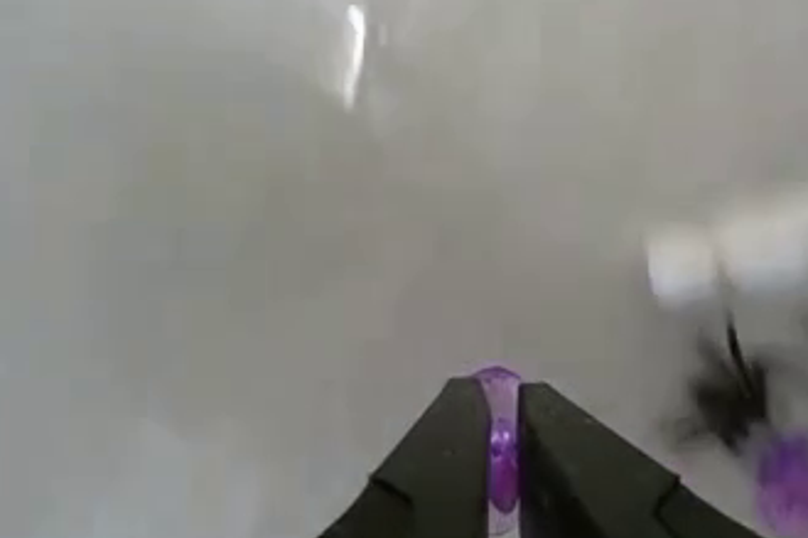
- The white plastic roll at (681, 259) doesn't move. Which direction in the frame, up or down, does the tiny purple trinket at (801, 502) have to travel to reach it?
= up
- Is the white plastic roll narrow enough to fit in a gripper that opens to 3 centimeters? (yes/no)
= Yes.
